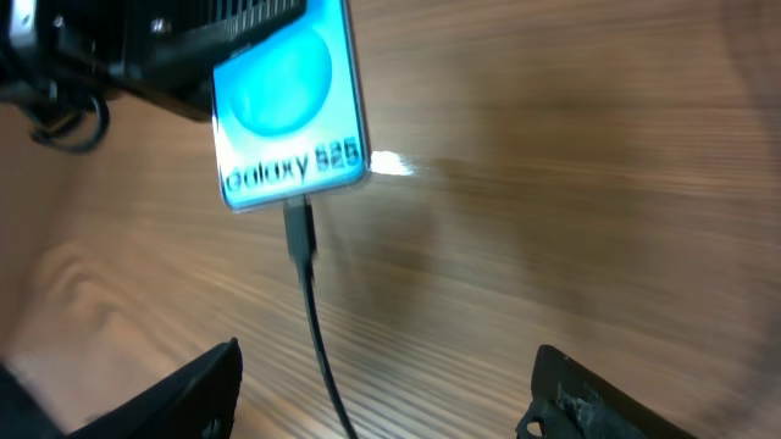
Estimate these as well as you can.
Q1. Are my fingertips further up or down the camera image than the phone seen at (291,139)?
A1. down

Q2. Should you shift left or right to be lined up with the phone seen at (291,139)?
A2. left

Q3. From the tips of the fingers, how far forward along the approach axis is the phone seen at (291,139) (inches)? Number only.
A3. 3.5

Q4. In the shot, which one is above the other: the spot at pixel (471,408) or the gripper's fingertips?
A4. the gripper's fingertips

